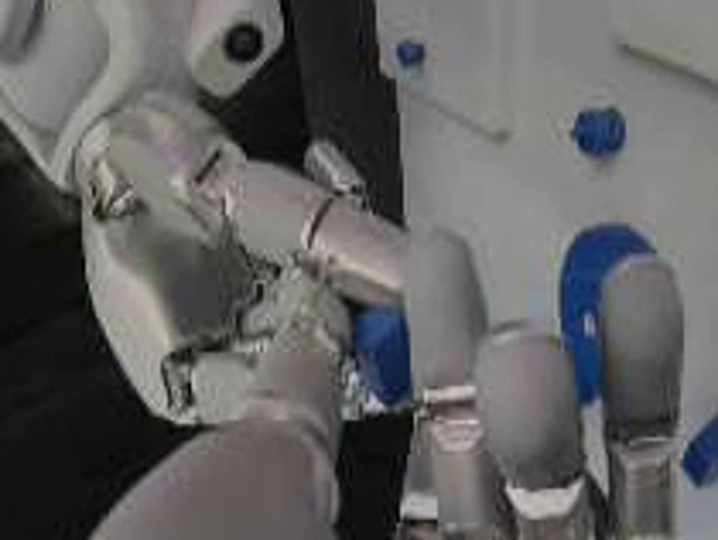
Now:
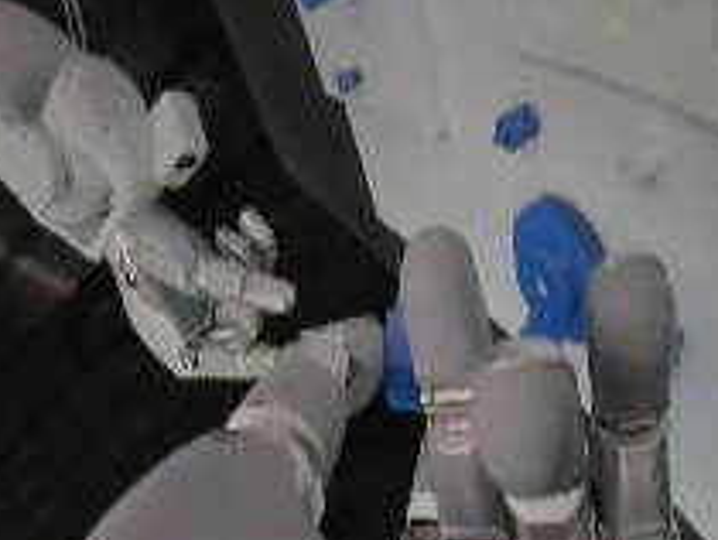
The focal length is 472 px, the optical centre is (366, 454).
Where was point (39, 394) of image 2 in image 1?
[20, 313]
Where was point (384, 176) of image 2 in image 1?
[423, 172]
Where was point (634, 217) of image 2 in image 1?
[717, 263]
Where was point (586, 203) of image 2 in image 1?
[660, 238]
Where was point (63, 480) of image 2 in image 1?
[23, 406]
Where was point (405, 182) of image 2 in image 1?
[446, 182]
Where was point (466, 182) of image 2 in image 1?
[517, 196]
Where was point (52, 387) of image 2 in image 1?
[35, 311]
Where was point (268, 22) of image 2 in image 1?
out of view
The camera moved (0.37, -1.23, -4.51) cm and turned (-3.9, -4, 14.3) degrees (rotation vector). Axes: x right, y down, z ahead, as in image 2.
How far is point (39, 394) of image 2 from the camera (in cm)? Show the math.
Match in image 1: (20, 313)
Lens distortion: too large to triangulate
Estimated depth ≈ 136.5 cm
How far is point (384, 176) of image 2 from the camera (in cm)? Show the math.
Match in image 1: (423, 172)
Lens distortion: too large to triangulate
Estimated depth ≈ 35.7 cm
